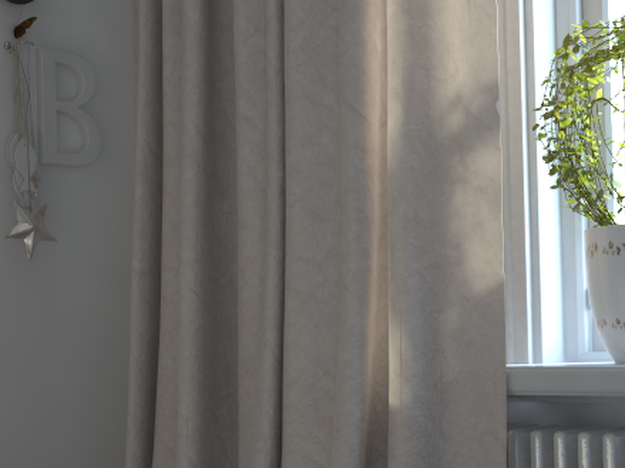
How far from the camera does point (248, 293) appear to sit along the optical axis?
223 centimetres

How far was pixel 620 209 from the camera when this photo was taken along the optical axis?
202cm

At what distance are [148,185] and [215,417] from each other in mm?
470

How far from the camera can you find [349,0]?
2.05 metres

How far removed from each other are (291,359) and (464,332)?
0.32 m

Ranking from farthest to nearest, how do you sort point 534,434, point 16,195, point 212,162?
point 16,195
point 212,162
point 534,434

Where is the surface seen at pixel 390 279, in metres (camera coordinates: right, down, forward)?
(0.12, 0.07, 1.99)

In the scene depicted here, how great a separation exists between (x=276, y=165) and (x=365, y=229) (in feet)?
0.83

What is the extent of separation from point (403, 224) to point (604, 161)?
0.41m

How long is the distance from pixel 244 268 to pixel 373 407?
366 millimetres

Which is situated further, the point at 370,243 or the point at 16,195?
the point at 16,195

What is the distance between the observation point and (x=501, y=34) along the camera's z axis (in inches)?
85.3

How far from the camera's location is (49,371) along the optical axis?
103 inches

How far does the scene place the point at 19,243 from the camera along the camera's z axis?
259 centimetres

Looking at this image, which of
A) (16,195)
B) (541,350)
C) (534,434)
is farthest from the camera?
(16,195)

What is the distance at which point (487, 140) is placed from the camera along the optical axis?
194cm

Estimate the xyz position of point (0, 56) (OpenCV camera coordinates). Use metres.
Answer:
(-0.63, -0.36, 2.60)

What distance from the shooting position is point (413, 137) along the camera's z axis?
199 cm

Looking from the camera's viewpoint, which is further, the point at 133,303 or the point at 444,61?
the point at 133,303

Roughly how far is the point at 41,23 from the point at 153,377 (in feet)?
2.63

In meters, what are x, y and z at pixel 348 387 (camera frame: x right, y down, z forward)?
(0.06, 0.24, 1.99)

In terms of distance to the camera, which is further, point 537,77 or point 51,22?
point 51,22

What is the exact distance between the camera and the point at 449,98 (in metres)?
2.00
